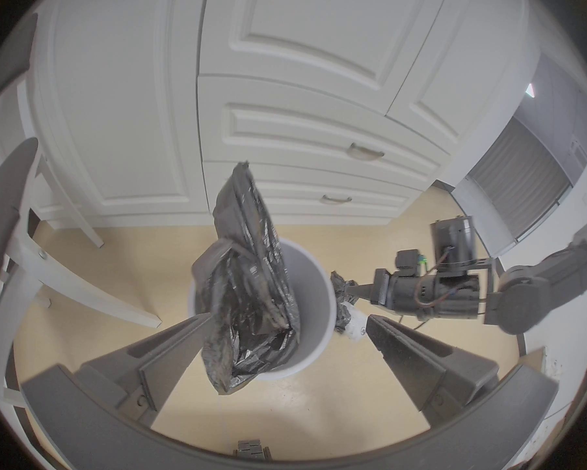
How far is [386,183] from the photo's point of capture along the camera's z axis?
512 mm

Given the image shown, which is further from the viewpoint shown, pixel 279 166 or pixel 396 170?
pixel 396 170

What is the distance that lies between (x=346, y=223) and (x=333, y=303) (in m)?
0.49

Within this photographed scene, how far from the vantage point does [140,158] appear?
277 mm

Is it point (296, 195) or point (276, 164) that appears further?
point (296, 195)

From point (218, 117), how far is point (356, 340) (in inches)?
24.41

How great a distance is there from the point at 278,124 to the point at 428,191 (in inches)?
65.02

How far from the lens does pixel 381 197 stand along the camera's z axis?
0.58m

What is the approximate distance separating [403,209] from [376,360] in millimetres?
619

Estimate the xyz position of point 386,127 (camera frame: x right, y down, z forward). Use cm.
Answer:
(22.7, -26.1, 33.7)

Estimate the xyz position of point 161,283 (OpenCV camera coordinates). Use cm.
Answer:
(-38.3, 14.2, 39.9)

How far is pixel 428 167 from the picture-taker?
0.47m

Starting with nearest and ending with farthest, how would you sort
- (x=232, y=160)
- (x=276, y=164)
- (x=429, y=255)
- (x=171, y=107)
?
(x=171, y=107)
(x=232, y=160)
(x=276, y=164)
(x=429, y=255)

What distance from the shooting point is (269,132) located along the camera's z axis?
0.32 metres

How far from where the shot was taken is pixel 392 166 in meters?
0.45

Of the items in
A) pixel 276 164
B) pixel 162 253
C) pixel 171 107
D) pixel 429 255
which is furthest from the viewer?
pixel 429 255

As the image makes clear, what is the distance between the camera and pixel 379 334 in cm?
8.1

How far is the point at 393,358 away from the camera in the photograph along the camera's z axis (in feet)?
0.22

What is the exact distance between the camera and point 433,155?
1.397ft

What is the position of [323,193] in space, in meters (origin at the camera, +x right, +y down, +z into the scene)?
(0.094, -0.129, 0.510)

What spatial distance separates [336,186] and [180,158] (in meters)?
0.42

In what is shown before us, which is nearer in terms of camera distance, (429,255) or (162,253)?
(162,253)

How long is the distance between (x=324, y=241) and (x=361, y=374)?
47.3 centimetres
